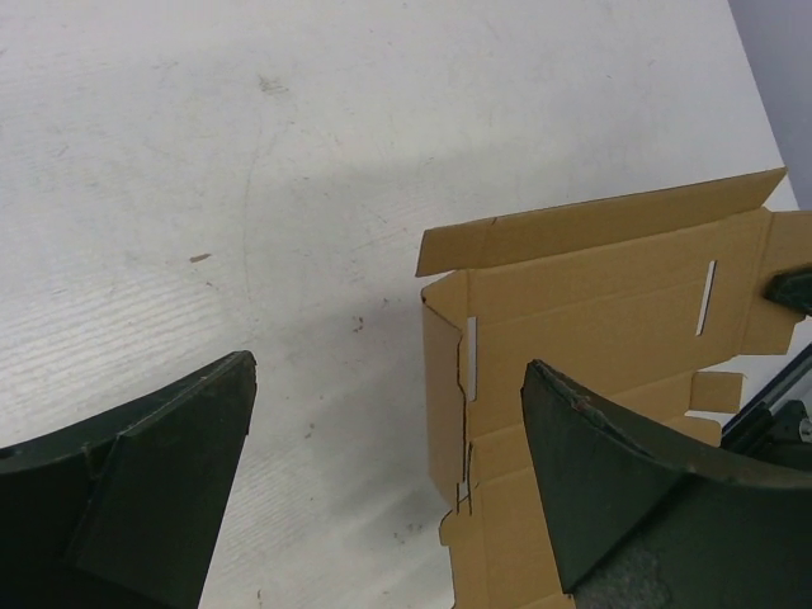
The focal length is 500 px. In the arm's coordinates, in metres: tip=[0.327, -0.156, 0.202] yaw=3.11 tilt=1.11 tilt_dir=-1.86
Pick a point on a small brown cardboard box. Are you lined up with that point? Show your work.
Small brown cardboard box: at (632, 292)
Going straight down, the gripper lands at: (261, 378)
Offset right in the picture ~ 0.122 m
Offset up in the picture ~ 0.038 m
Picture right, in the arm's axes = (cos(yaw), sin(yaw)) = (cos(3.11), sin(3.11)) = (-1.000, 0.032)
Picture up, in the arm's axes = (-sin(yaw), cos(yaw)) = (-0.032, -1.000)
Move = offset right * picture right + offset up * picture up = 0.122 * (-1.000, 0.032) + 0.038 * (-0.032, -1.000) = (-0.123, -0.034) m
Goal = tip + move = (0.327, -0.156) + (-0.123, -0.034) = (0.204, -0.190) m
Length of the move = sqrt((-0.123)**2 + (-0.034)**2) = 0.128 m
Lined up (within 0.02 m)? 0.128 >= 0.02, so no
